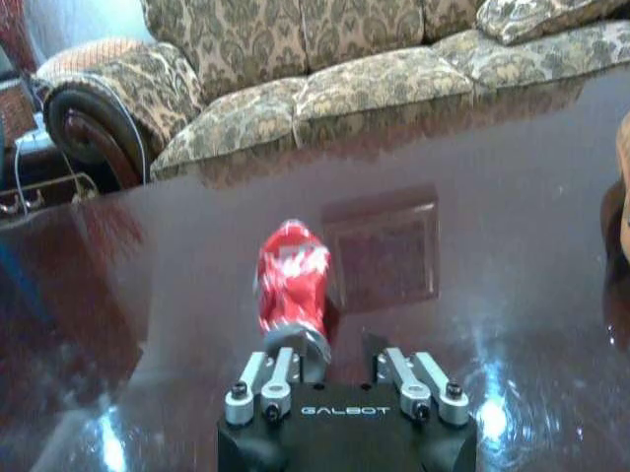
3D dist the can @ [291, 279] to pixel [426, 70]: 95.1 centimetres.
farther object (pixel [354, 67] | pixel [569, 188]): Pixel [354, 67].
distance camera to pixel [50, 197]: 131.7 centimetres.
